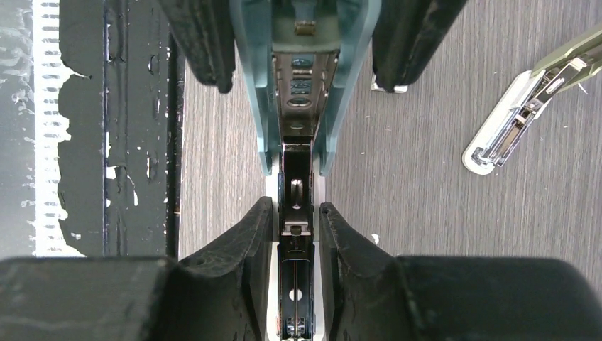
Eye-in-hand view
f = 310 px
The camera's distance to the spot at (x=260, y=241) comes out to four inches.
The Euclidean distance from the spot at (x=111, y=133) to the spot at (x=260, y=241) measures ten inches.
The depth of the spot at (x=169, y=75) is eleven inches.
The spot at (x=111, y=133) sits eleven inches from the camera.
